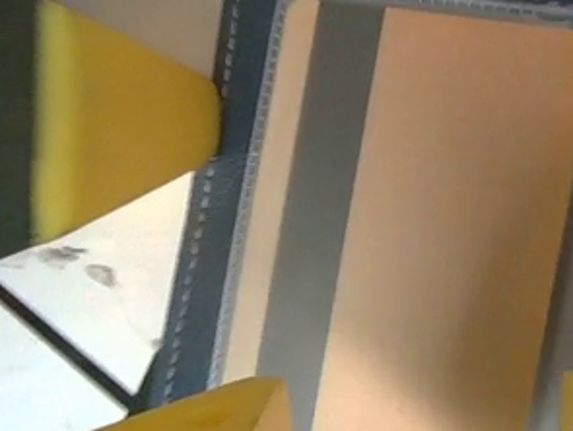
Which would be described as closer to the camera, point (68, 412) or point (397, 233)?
point (397, 233)

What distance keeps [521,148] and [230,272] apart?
0.195 feet

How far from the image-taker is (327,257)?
12.8 cm

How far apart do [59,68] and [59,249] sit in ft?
0.206

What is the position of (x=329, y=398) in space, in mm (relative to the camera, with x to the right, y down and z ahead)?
(7, 30, 129)

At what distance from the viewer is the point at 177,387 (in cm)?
15.2

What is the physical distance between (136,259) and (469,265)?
7.2cm

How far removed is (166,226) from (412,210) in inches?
2.22

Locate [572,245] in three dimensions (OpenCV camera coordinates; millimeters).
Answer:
(42, 5, 108)

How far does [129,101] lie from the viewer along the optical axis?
4.98 inches

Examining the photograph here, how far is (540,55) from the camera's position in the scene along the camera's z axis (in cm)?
10.7

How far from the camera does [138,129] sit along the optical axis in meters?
0.129

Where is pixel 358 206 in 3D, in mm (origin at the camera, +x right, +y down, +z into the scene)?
(12, -1, 124)

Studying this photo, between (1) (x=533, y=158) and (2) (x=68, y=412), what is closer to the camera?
(1) (x=533, y=158)

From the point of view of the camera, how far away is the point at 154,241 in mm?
157

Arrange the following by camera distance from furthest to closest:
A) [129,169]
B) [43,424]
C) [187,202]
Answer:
[43,424] > [187,202] > [129,169]

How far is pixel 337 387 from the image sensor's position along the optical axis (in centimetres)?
12.8

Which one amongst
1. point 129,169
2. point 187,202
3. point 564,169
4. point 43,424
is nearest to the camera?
point 564,169

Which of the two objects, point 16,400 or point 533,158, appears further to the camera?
point 16,400

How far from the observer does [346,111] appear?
0.125 meters

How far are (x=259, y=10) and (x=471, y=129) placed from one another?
0.049m

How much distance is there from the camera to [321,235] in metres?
0.128
